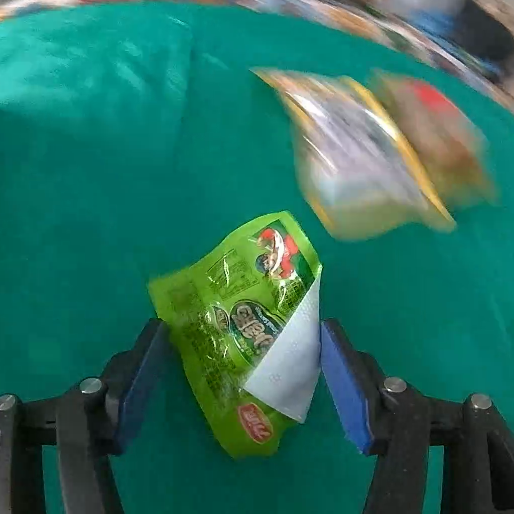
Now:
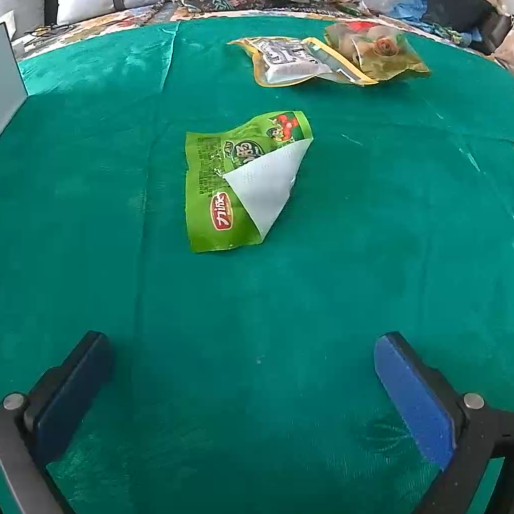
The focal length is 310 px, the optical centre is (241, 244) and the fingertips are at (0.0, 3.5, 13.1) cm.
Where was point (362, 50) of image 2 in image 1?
[436, 152]
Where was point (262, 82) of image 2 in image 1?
[318, 197]
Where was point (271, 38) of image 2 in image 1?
[317, 84]
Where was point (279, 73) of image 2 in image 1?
[347, 192]
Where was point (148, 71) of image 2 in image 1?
[149, 104]
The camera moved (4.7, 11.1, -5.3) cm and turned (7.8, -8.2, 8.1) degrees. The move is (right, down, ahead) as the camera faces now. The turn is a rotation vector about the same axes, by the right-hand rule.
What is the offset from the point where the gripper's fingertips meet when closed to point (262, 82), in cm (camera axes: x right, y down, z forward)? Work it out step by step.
Match in image 1: (318, 197)
Lens distortion: too large to triangulate
Estimated depth ≈ 21.7 cm
Right of the camera ≈ 1.7 cm
Down from the camera ≈ -12.6 cm
Offset = (right, down, depth) − fingertips = (1.7, -12.6, 21.7) − (0.0, 3.5, 13.1) = (1.7, -16.1, 8.6) cm
Between the fingers? no
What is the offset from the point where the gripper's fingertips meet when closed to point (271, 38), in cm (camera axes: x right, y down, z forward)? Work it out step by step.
Match in image 1: (317, 84)
Lens distortion: too large to triangulate
Estimated depth ≈ 25.3 cm
Right of the camera ≈ 2.9 cm
Down from the camera ≈ -20.1 cm
Offset = (right, down, depth) − fingertips = (2.9, -20.1, 25.3) − (0.0, 3.5, 13.1) = (2.9, -23.6, 12.2) cm
Between the fingers? no
